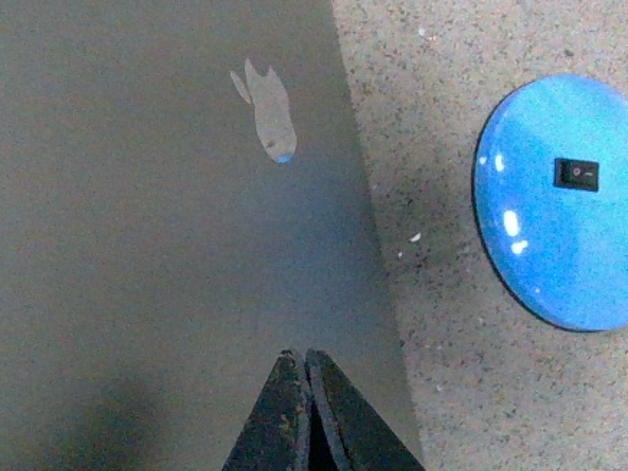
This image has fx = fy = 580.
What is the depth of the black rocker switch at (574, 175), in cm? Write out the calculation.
True span ≈ 2.1 cm
Endpoints: (555, 175), (598, 175)
Apparent span = 598 − 555 = 43 px
Distance from the camera = focal length × true span ÷ apparent span = 580 × 2.1 ÷ 43 = 28.3 cm
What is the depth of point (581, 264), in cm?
28.2
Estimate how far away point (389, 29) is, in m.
0.286
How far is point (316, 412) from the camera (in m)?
0.085
